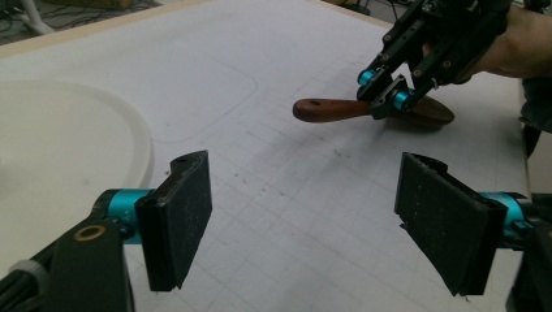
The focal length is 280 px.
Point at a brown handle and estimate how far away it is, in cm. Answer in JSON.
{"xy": [313, 109], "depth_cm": 21.3}
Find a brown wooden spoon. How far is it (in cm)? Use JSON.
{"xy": [430, 113], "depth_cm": 29.6}
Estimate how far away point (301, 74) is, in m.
0.352
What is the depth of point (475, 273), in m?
0.067
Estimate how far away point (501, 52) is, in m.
0.241
